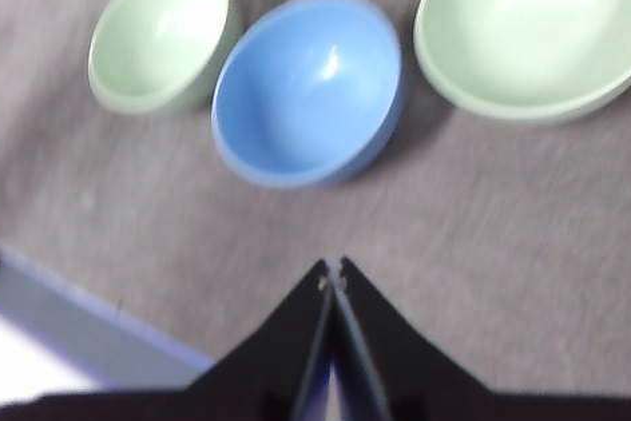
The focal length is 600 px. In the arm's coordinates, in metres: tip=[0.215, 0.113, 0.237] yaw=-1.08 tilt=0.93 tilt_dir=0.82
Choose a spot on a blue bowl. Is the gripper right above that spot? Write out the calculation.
Blue bowl: pixel (306, 87)
Spot straight below the gripper: (502, 396)
Error right in the image: about -0.117 m
Error up in the image: about 0.225 m
Image right, in the arm's axes = (cos(yaw), sin(yaw)) = (cos(-1.08), sin(-1.08)) = (0.471, -0.882)
Image up, in the arm's axes = (-sin(yaw), cos(yaw)) = (0.882, 0.471)
Move = error right * image right + error up * image up = -0.117 * (0.471, -0.882) + 0.225 * (0.882, 0.471) = (0.143, 0.209) m
Goal = tip + move = (0.215, 0.113) + (0.143, 0.209) = (0.358, 0.322) m
Length of the move = sqrt(0.143^2 + 0.209^2) = 0.253 m
Lined up (within 0.02 m)? 0.253 >= 0.02, so no
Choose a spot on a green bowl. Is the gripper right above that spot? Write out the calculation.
Green bowl: pixel (546, 10)
Spot straight below the gripper: (502, 396)
Error right in the image: about 0.059 m
Error up in the image: about 0.228 m
Image right, in the arm's axes = (cos(yaw), sin(yaw)) = (cos(-1.08), sin(-1.08)) = (0.471, -0.882)
Image up, in the arm's axes = (-sin(yaw), cos(yaw)) = (0.882, 0.471)
Move = error right * image right + error up * image up = 0.059 * (0.471, -0.882) + 0.228 * (0.882, 0.471) = (0.229, 0.055) m
Goal = tip + move = (0.215, 0.113) + (0.229, 0.055) = (0.444, 0.168) m
Length of the move = sqrt(0.229^2 + 0.055^2) = 0.236 m
Lined up (within 0.02 m)? 0.236 >= 0.02, so no
